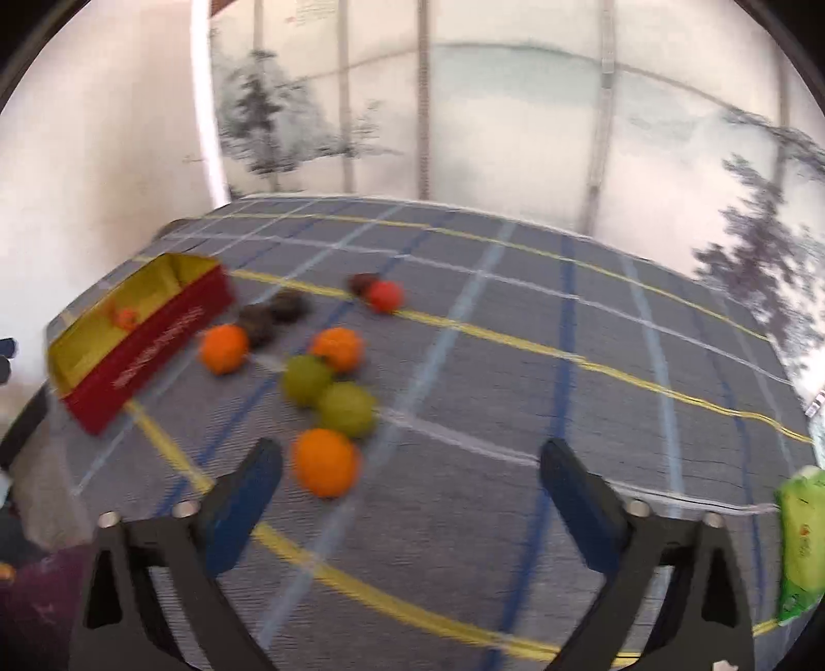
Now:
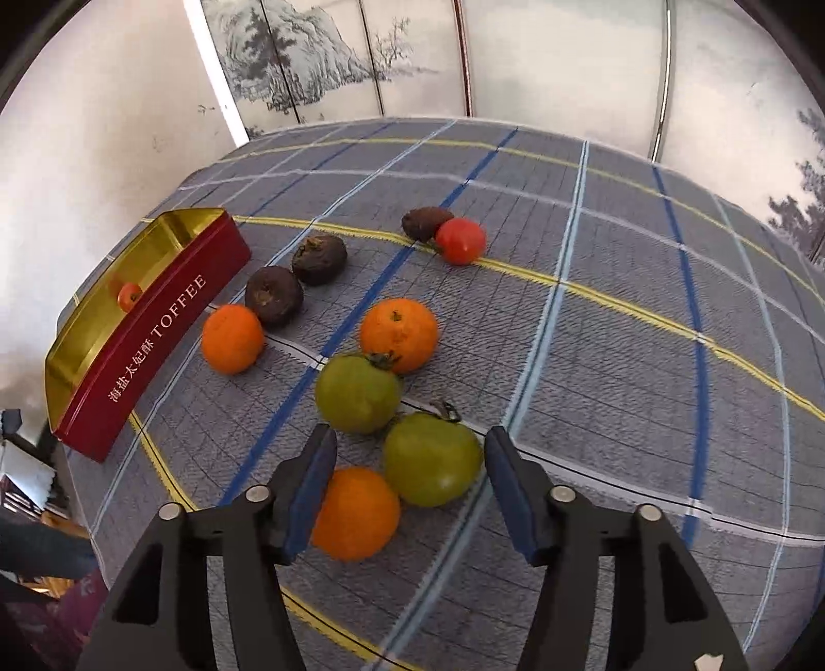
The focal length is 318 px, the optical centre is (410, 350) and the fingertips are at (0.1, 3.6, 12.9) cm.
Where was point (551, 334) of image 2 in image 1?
[444, 356]
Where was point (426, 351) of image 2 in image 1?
[350, 360]
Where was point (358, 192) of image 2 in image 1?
[319, 260]
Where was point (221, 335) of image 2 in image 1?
[215, 344]
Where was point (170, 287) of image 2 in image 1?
[170, 312]
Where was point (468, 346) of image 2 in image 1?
[381, 363]
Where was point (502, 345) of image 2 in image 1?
[406, 363]
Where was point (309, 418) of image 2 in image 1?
[272, 405]
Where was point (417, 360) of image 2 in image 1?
[344, 365]
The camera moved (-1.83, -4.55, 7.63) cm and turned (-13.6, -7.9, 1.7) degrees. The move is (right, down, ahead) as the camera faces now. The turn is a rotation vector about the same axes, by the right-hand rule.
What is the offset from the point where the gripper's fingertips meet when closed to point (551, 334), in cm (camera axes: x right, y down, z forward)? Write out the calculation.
In image 1: (444, 356)
Lens distortion: too large to triangulate
Estimated depth ≈ 16.0 cm
Right of the camera ≈ 7.6 cm
Down from the camera ≈ -0.9 cm
Offset = (right, down, depth) − fingertips = (7.6, -0.9, 16.0) − (0.1, 3.6, 12.9) = (7.5, -4.5, 3.1) cm
Between the fingers? no
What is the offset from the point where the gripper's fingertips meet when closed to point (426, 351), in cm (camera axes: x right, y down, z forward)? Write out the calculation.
In image 1: (350, 360)
Lens distortion: small
Corrected for the turn = (350, 360) rotated by (13.6, 7.9, -1.7) degrees = (393, 285)
Shift in y = 285 − 351 = -66 px
Pixels from centre = 285 − 350 = -65 px
Depth = (focal length × move down − pixels from centre × move ahead) ÷ shift = (318 × (-4.55) − (-65) × 7.63) ÷ (-66) = (-1446.9 − (-495.95)) ÷ (-66) = -950.95 ÷ (-66) = 14.4 cm
Right of the camera = (x − centre x) × depth ÷ focal length = (426 − 410) × 14.4 ÷ 318 = 0.7 cm
Down from the camera = (y − centre y) × depth ÷ focal length = (351 − 350) × 14.4 ÷ 318 = 0.0 cm
Offset = (right, down, depth) − fingertips = (0.7, 0.0, 14.4) − (0.1, 3.6, 12.9) = (0.6, -3.6, 1.5) cm
Between the fingers? no
